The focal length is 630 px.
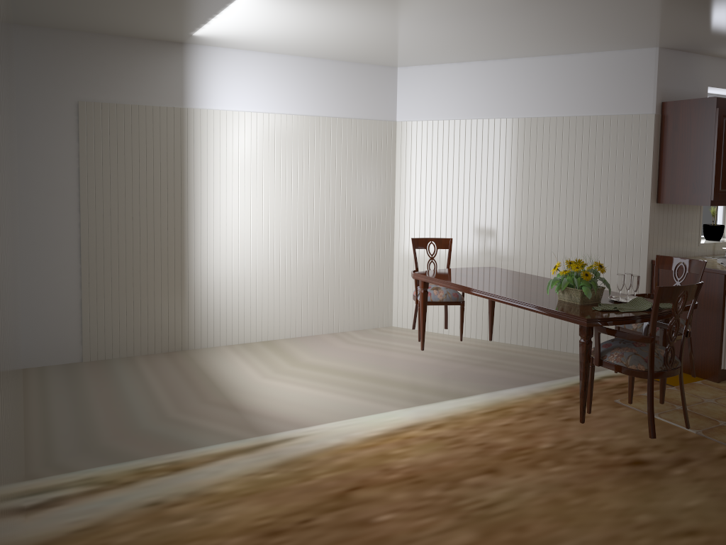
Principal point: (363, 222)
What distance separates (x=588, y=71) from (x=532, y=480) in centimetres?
333

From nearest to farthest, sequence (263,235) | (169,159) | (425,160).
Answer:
1. (169,159)
2. (263,235)
3. (425,160)

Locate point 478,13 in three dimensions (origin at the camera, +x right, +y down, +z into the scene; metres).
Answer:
(0.71, -1.29, 3.87)

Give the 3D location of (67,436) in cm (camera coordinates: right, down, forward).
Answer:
(-161, 116, 341)

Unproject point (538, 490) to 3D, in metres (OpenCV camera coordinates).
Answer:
(0.81, 1.24, 2.91)

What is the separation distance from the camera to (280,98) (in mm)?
5332

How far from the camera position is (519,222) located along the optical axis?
536cm

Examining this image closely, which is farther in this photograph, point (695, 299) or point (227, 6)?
point (227, 6)

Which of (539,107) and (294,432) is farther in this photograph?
(539,107)

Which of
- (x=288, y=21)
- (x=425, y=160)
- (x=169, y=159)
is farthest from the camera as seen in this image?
(x=425, y=160)

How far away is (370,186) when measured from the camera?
19.0ft

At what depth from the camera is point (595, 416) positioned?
383cm

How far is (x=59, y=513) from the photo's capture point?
264cm

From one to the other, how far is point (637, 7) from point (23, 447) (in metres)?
3.78

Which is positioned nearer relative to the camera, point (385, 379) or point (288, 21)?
point (288, 21)

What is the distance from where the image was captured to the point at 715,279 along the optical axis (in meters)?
4.47

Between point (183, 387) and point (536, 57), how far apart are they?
3.77 metres

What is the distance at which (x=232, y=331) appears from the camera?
17.3ft

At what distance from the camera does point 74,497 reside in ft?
9.10

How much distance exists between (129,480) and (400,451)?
134 cm

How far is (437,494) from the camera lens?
285 cm

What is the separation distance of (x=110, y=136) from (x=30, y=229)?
2.87 ft

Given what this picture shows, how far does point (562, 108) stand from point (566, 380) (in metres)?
2.17
